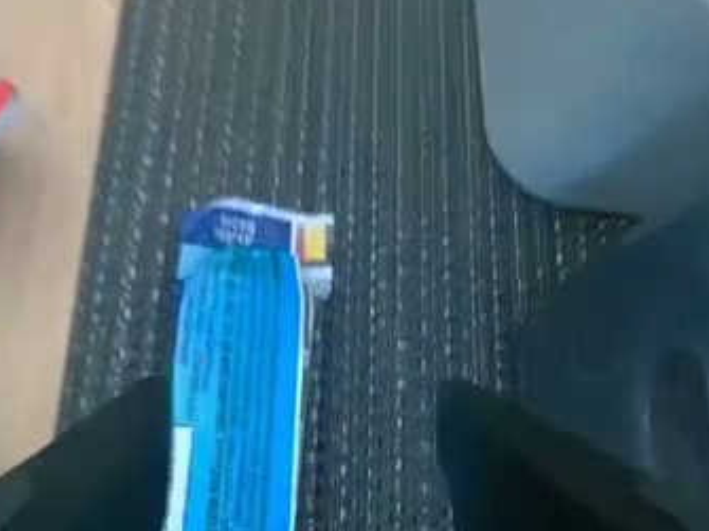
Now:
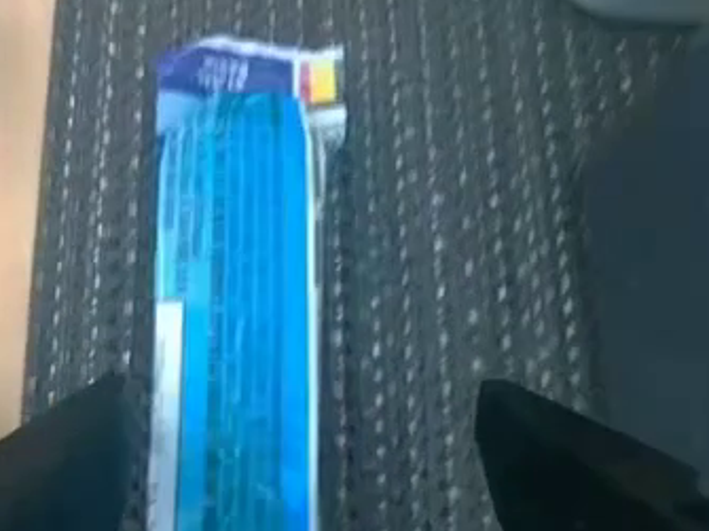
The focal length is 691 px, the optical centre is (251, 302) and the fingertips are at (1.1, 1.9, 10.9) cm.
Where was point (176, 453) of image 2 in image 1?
out of view
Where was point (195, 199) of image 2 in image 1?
[207, 338]
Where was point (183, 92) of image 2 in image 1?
[202, 245]
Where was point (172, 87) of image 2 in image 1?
[193, 241]
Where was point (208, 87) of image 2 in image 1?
[222, 242]
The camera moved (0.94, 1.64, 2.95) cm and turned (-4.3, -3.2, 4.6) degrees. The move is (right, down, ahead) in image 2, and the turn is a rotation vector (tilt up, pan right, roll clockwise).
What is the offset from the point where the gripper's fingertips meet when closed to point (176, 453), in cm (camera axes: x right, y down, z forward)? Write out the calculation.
Match in image 1: out of view, so can't triangulate
Depth by eye ≈ 11.4 cm
Right of the camera = (x - centre x) * depth / focal length = (176 - 251) * 11.4 / 691 = -1.2 cm
Down from the camera = (y - centre y) * depth / focal length = (453 - 302) * 11.4 / 691 = 2.5 cm
Offset = (right, down, depth) - fingertips = (-1.2, 2.5, 11.4) - (1.1, 1.9, 10.9) = (-2.3, 0.6, 0.5) cm
Between the fingers? maybe
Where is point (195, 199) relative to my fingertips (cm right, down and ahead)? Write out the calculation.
Match in image 1: (207, 338)
Lens distortion: small
Without the rotation = (207, 338) rotated by (4.3, 3.2, -4.6) degrees = (247, 288)
Disparity in y = 288 - 199 = 89 px
Pixels from centre = 288 - 302 = -14 px
Depth = (focal length * move down - pixels from centre * move ahead) / disparity = (691 * 1.64 - (-14) * 2.95) / 89 = (1133.24 - (-41.3)) / 89 = 1174.54 / 89 = 13.2 cm
Right of the camera = (x - centre x) * depth / focal length = (195 - 251) * 13.2 / 691 = -1.1 cm
Down from the camera = (y - centre y) * depth / focal length = (199 - 302) * 13.2 / 691 = -2.0 cm
Offset = (right, down, depth) - fingertips = (-1.1, -2.0, 13.2) - (1.1, 1.9, 10.9) = (-2.2, -3.9, 2.3) cm
Between the fingers? no
